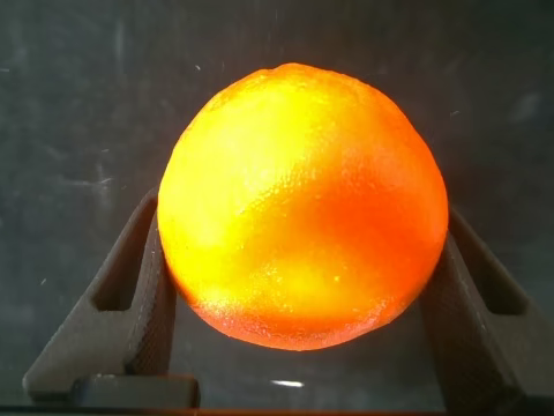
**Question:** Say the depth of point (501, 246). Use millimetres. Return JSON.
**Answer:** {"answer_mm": 195}

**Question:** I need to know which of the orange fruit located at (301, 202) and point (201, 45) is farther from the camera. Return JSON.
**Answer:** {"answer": "point (201, 45)"}

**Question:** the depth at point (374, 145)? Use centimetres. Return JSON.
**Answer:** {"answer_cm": 8.1}

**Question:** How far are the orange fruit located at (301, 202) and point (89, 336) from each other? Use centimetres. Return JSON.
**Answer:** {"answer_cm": 5.1}

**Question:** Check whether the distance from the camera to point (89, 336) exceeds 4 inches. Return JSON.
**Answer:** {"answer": false}

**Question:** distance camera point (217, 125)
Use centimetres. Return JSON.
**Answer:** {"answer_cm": 8.6}

